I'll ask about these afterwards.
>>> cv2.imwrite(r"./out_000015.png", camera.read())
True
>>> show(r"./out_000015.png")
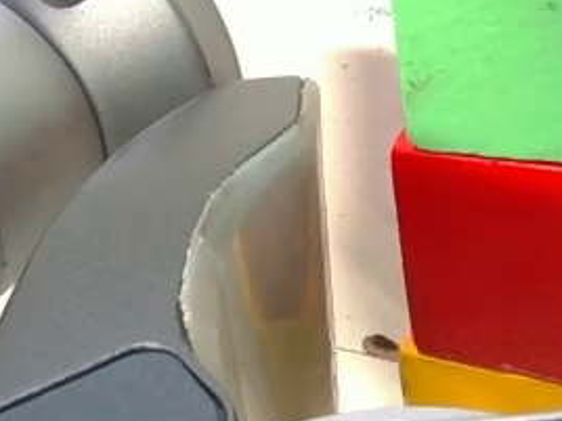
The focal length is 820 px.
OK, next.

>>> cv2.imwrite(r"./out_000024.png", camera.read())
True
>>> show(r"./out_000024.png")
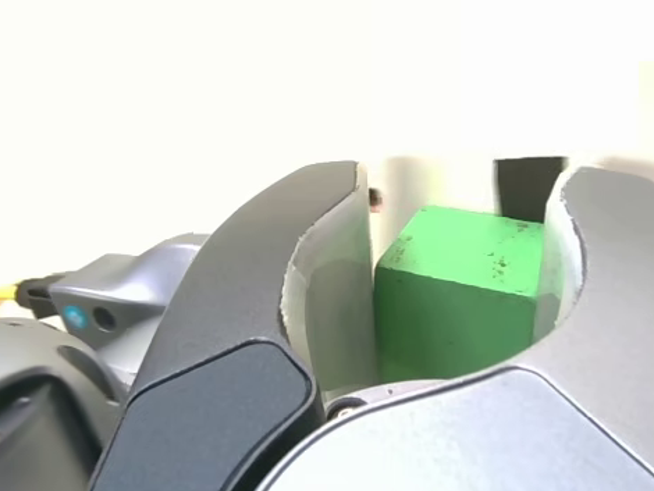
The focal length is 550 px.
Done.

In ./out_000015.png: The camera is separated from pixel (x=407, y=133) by 120 mm.
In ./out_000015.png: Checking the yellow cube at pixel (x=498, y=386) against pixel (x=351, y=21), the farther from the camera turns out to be pixel (x=351, y=21).
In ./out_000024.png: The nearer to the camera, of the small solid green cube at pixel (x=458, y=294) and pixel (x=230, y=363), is pixel (x=230, y=363).
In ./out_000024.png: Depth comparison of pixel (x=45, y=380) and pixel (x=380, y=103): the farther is pixel (x=380, y=103).
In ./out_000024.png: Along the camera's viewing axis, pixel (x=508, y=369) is 62 mm out.
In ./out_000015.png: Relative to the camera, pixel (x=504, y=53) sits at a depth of 103 mm.
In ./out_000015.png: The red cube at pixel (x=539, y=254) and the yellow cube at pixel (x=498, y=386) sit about 28 mm from each other.
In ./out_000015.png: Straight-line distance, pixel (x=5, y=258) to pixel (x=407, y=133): 81 mm.
